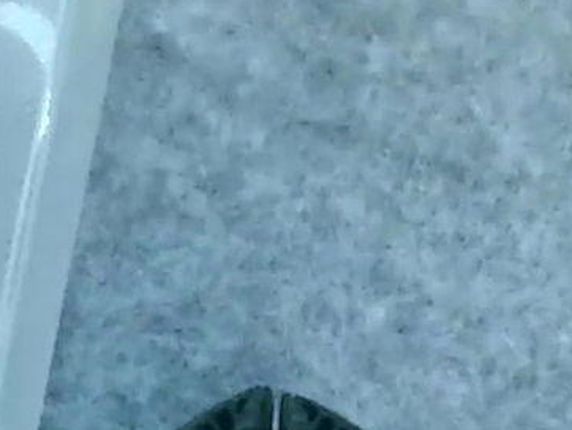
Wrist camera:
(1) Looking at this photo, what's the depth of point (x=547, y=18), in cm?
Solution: 17 centimeters.
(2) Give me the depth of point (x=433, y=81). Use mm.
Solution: 163 millimeters.
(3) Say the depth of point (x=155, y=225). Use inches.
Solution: 6 inches.
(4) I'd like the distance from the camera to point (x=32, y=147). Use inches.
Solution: 6 inches.
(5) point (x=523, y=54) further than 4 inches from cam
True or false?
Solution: True.
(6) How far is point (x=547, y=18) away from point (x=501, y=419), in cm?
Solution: 9 centimeters.
